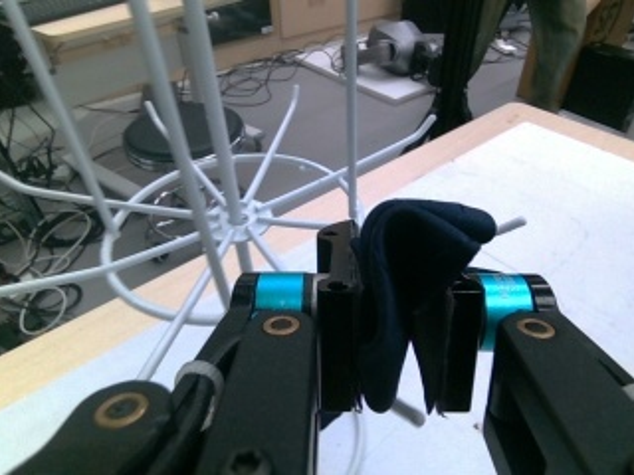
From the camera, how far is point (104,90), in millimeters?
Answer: Roughly 1650 millimeters.
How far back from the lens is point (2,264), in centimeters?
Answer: 134.6 centimeters from the camera.
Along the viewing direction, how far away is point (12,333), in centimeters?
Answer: I'd estimate 119.0 centimeters.
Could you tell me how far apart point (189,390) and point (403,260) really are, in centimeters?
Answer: 5.0 centimeters
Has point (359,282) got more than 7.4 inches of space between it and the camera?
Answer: no
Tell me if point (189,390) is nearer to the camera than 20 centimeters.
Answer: yes
